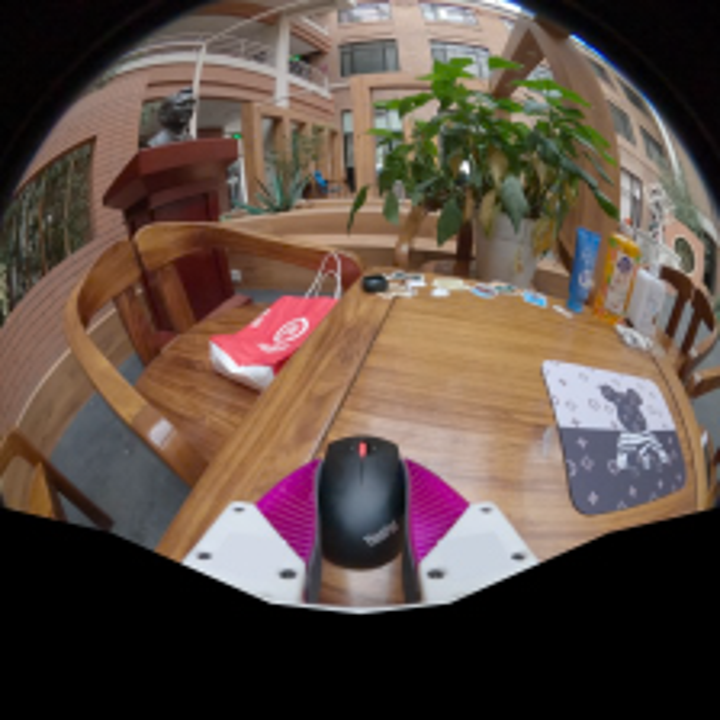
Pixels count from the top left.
Question: How far does pixel (168, 493) lie from the point of view of this shot? (Unit: millimeters) Just the number.
Answer: 704

Question: Is the gap between the camera and pixel (371, 329) smaller than 500mm?
Answer: Yes

Question: What's the z-distance of pixel (265, 239) from the camera? (Unit: millimeters) Just the number.
Answer: 710

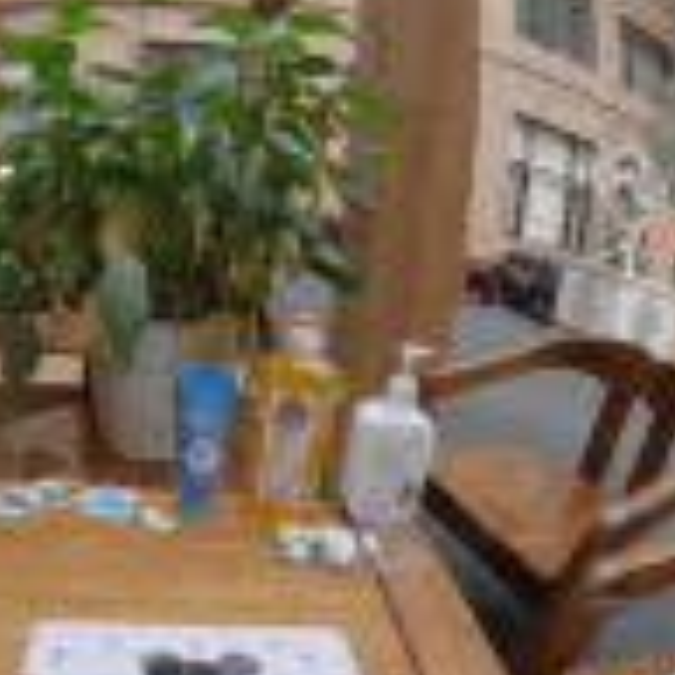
Question: How far does pixel (163, 226) lie from the point of view of this shot? (Unit: millimeters) Just the number.
Answer: 1059

Question: Is the gap between the camera and pixel (483, 247) smaller than 4000mm?
Answer: No

Question: What's the z-distance of pixel (608, 219) from the camera? (Unit: millimeters) Just the number.
Answer: 7154

